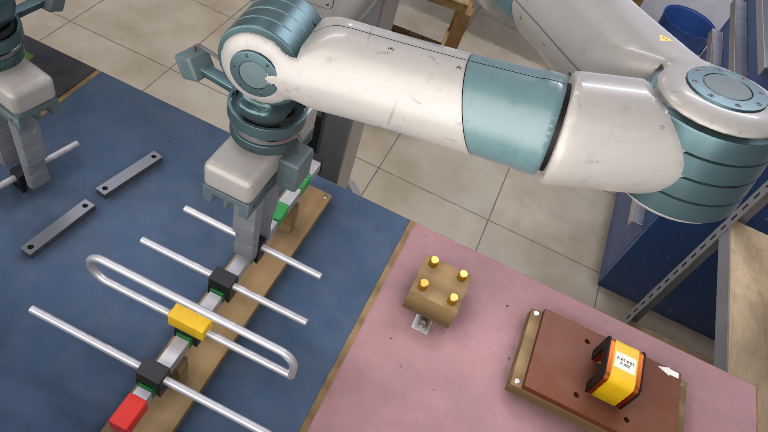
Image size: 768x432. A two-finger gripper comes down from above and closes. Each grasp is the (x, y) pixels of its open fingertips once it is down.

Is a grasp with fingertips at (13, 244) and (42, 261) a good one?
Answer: No

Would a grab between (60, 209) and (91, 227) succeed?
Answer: Yes

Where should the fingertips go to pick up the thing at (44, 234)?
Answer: [[47, 222], [72, 238]]

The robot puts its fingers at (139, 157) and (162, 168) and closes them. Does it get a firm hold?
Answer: Yes

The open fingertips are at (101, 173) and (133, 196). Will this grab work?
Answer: Yes

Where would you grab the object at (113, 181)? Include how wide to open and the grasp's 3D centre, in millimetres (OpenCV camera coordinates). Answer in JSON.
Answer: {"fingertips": [[120, 168], [141, 184]], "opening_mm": 38, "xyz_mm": [-333, -52, 818]}

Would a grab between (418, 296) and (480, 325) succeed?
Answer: No

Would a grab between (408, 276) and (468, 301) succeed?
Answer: Yes

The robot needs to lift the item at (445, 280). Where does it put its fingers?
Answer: [[407, 276], [467, 305]]

